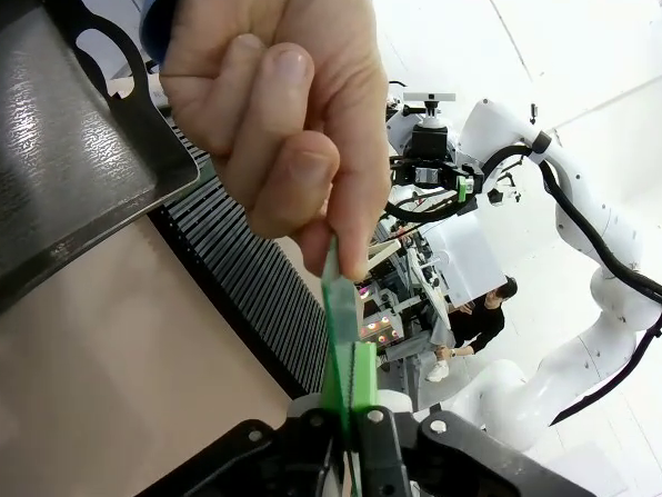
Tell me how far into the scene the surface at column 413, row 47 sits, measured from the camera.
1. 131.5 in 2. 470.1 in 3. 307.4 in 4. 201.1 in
1
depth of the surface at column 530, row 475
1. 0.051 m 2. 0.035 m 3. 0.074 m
3
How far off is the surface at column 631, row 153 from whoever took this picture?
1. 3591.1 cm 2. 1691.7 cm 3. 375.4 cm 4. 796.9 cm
3
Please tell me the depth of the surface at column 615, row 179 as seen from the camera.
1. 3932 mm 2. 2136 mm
1
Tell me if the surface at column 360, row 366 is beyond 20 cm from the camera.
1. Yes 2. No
2
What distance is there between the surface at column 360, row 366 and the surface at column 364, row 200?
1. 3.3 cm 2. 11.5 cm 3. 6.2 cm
3
